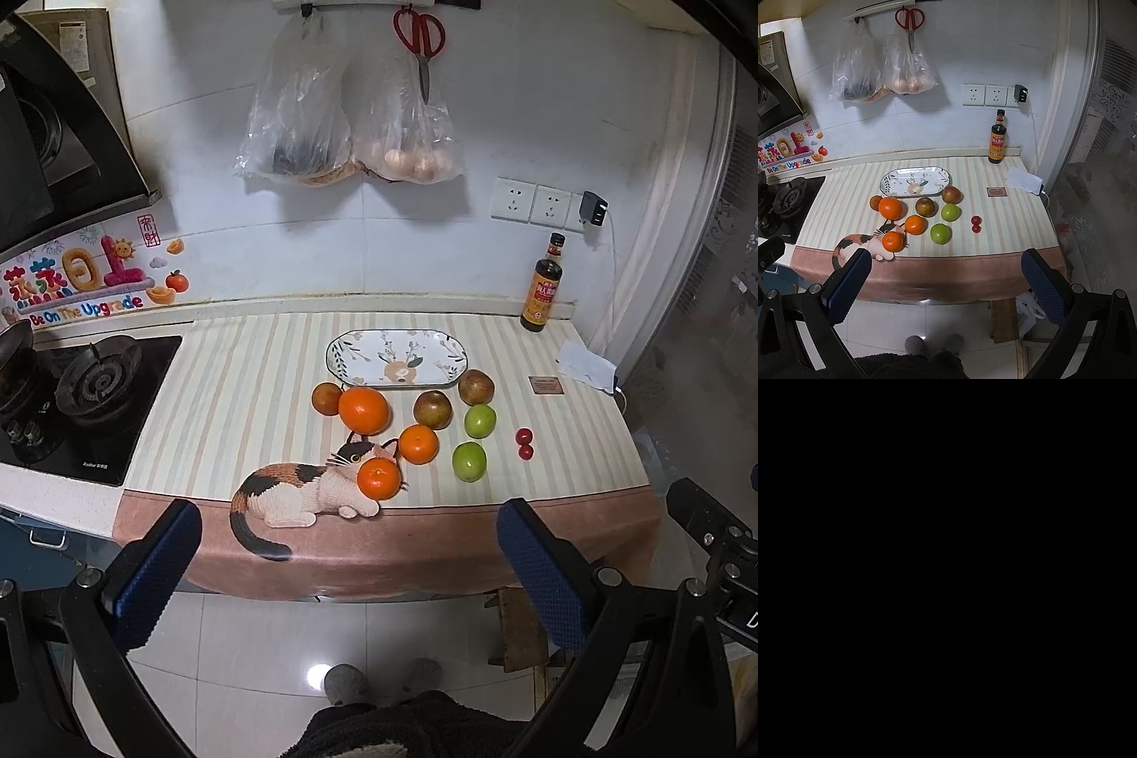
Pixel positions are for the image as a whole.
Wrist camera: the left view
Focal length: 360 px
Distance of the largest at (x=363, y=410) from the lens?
0.557 metres or so.
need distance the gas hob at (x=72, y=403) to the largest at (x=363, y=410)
My estimate is 0.638 metres.
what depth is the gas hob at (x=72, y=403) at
Close to 0.564 metres.
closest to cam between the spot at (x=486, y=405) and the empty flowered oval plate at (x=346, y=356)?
The spot at (x=486, y=405).
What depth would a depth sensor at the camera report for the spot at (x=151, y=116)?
0.424 metres.
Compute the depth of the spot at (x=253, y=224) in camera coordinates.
0.646 metres.
